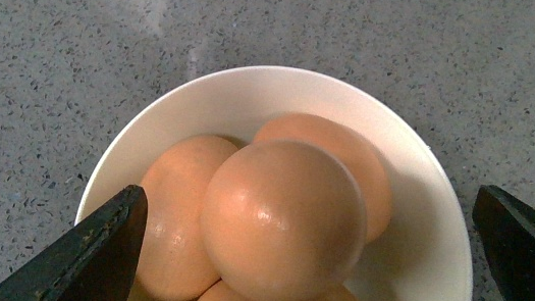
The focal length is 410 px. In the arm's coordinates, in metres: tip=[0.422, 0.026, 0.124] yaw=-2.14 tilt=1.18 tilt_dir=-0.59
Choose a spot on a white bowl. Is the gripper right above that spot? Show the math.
White bowl: pixel (410, 280)
Spot straight below the gripper: (301, 197)
Gap right in the picture: about 0.043 m
Gap up in the picture: about -0.007 m
Picture right, in the arm's axes = (cos(yaw), sin(yaw)) = (cos(-2.14), sin(-2.14)) = (-0.539, -0.842)
Picture up, in the arm's axes = (-sin(yaw), cos(yaw)) = (0.842, -0.539)
Move = gap right * picture right + gap up * picture up = 0.043 * (-0.539, -0.842) + (-0.007) * (0.842, -0.539) = (-0.029, -0.032) m
Goal = tip + move = (0.422, 0.026) + (-0.029, -0.032) = (0.393, -0.006) m
Length of the move = sqrt((-0.029)^2 + (-0.032)^2) = 0.043 m
Lined up (within 0.02 m)? 0.043 >= 0.02, so no
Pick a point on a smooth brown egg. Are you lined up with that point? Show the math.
Smooth brown egg: pixel (177, 271)
Spot straight below the gripper: (301, 197)
Gap right in the picture: about -0.033 m
Gap up in the picture: about -0.009 m
Picture right, in the arm's axes = (cos(yaw), sin(yaw)) = (cos(-2.14), sin(-2.14)) = (-0.539, -0.842)
Picture up, in the arm's axes = (-sin(yaw), cos(yaw)) = (0.842, -0.539)
Move = gap right * picture right + gap up * picture up = -0.033 * (-0.539, -0.842) + (-0.009) * (0.842, -0.539) = (0.010, 0.033) m
Goal = tip + move = (0.422, 0.026) + (0.010, 0.033) = (0.432, 0.059) m
Length of the move = sqrt(0.010^2 + 0.033^2) = 0.034 m
Lined up (within 0.02 m)? 0.034 >= 0.02, so no
